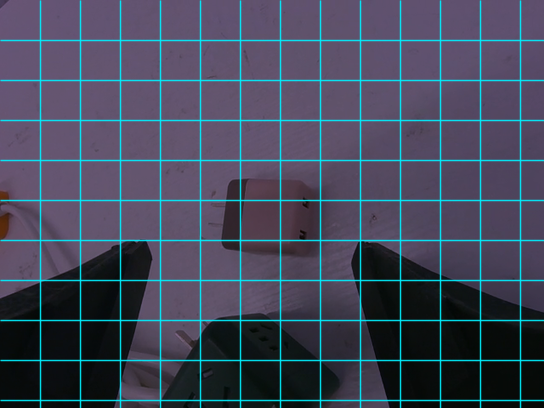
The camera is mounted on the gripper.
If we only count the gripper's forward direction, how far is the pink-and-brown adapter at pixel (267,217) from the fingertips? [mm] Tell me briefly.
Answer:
41 mm in the pointing direction.
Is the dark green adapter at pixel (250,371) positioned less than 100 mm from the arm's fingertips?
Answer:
yes
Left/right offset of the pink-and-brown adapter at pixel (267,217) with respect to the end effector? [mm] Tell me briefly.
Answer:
About 8 mm right.
